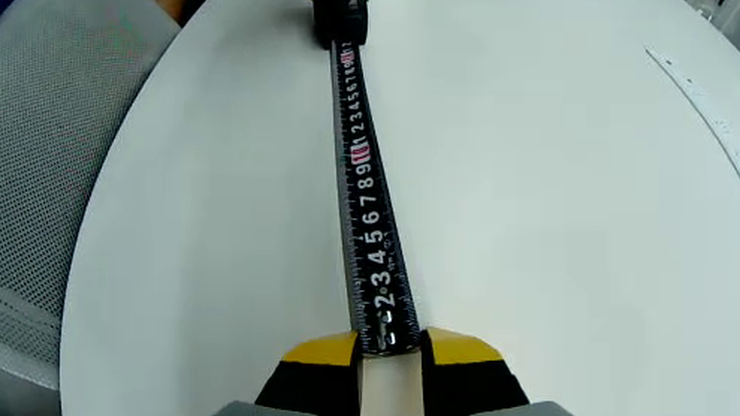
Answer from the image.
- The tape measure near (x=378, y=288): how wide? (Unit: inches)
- About 0.9 in, judging by the image.
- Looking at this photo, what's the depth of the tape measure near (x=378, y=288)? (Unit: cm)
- The camera is 12.1 cm from the tape measure near (x=378, y=288).
